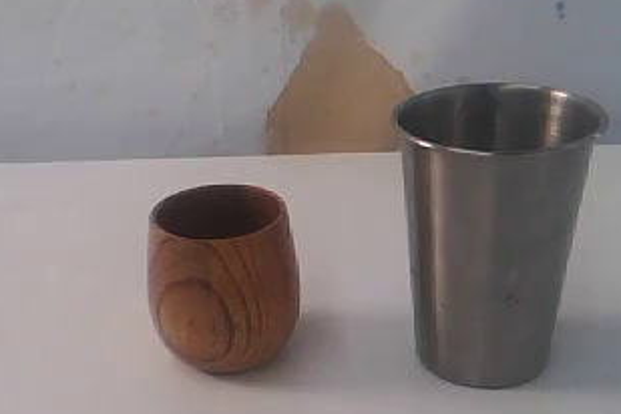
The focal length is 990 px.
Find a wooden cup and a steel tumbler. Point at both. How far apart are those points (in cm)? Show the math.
Wooden cup: pixel (226, 278), depth ~ 43.0 cm
Steel tumbler: pixel (497, 238), depth ~ 39.8 cm
Offset in the image plane ~ 10.8 cm
Depth offset = 43.0 - 39.8 = 3.2 cm
Straight-line distance = sqrt(offset in the image plane**2 + depth offset**2) = sqrt(10.8**2 + 3.2**2) = 11.3 cm
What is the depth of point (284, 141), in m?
0.761
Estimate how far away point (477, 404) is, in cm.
43.3
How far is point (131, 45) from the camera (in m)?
0.734
